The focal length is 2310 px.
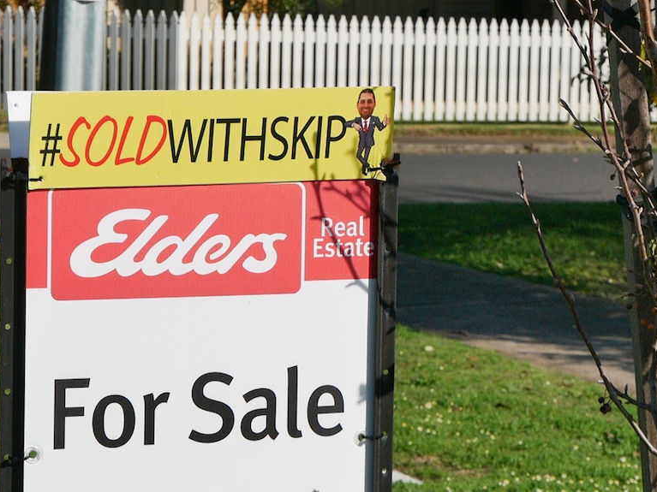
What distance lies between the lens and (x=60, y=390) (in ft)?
18.8

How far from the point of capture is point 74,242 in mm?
5755

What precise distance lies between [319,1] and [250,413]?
41.1m

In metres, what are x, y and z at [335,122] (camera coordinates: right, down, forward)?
(0.02, -0.32, 5.98)

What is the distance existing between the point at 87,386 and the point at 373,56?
104 ft

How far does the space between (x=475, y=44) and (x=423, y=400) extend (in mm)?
26661

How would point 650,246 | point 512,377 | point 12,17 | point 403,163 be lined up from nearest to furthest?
point 650,246 < point 512,377 < point 403,163 < point 12,17

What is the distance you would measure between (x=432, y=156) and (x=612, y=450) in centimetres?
2212

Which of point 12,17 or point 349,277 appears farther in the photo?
point 12,17

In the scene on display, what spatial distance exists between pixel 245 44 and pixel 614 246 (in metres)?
18.7

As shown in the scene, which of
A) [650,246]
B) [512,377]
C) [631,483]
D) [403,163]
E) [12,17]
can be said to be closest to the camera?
[650,246]

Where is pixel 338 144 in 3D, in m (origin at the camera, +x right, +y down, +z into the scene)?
(0.03, -0.27, 6.02)

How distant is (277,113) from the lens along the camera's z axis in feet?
19.5

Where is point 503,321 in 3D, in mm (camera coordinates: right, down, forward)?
(1178, 508, 15592)

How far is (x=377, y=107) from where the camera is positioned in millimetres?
5954

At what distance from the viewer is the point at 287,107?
5.95 m

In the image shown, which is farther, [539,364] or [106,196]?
[539,364]

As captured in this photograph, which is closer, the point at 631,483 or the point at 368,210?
the point at 368,210

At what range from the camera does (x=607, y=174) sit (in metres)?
29.4

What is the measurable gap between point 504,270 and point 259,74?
751 inches

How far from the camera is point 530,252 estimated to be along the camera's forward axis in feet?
64.2

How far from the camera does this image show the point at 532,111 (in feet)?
127

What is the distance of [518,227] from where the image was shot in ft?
70.2
